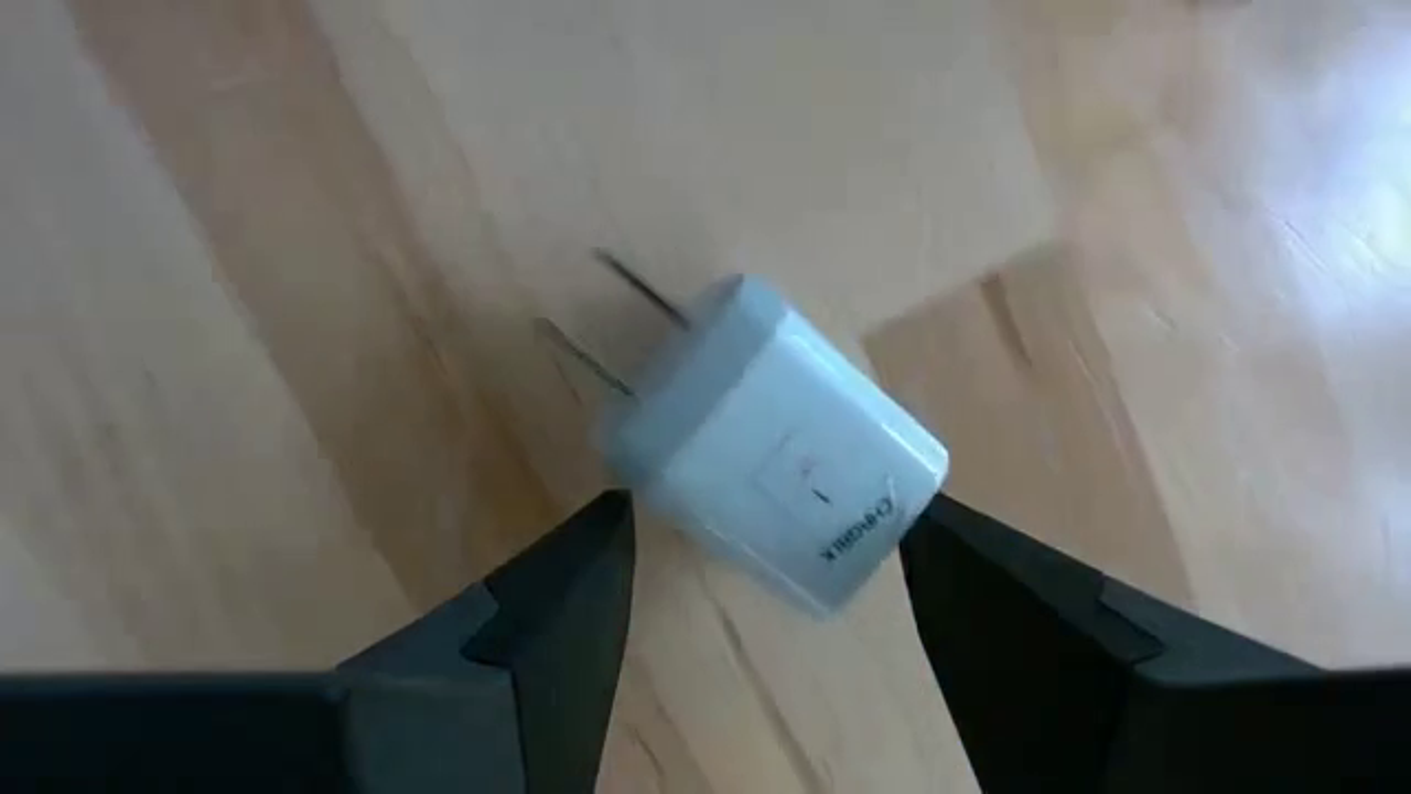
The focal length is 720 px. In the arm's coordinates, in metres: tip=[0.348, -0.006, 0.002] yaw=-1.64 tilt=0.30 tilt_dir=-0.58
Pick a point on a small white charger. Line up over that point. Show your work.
Small white charger: at (770, 468)
Where the gripper would land: (776, 520)
Gap right in the picture ≈ -0.005 m
Gap up in the picture ≈ 0.012 m
Picture right, in the arm's axes = (cos(yaw), sin(yaw)) = (cos(-1.64), sin(-1.64)) = (-0.069, -0.998)
Picture up, in the arm's axes = (-sin(yaw), cos(yaw)) = (0.998, -0.069)
Move = gap right × picture right + gap up × picture up = -0.005 × (-0.069, -0.998) + 0.012 × (0.998, -0.069) = (0.012, 0.004) m
Goal = tip + move = (0.348, -0.006) + (0.012, 0.004) = (0.360, -0.002) m
Distance to move = √(0.012² + 0.004²) = 0.013 m
Already lined up (within 0.02 m)? 0.013 < 0.02, so yes
